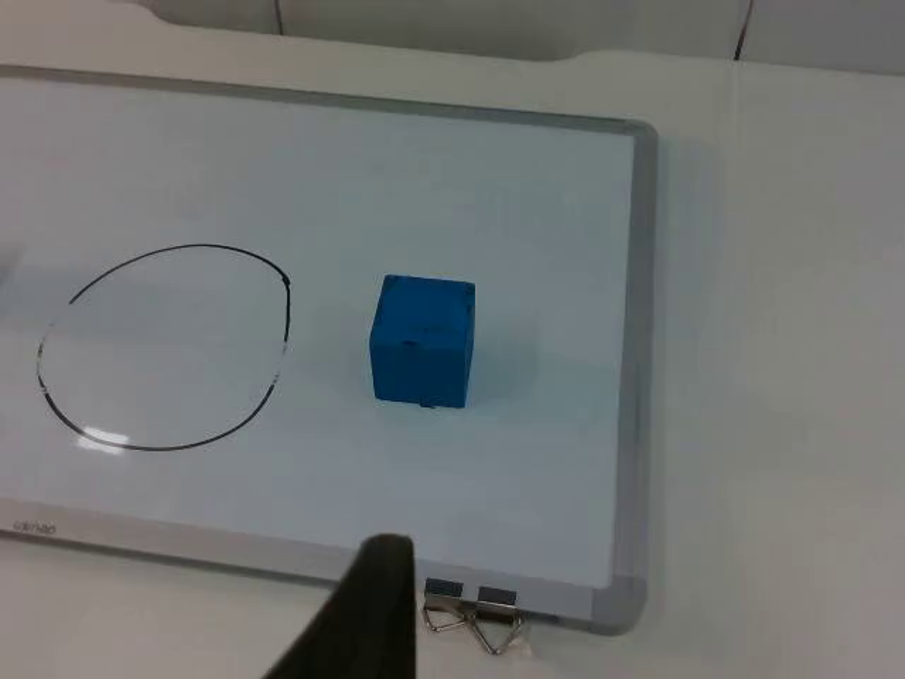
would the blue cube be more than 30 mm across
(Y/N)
Y
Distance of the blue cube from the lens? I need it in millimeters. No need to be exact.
430 mm
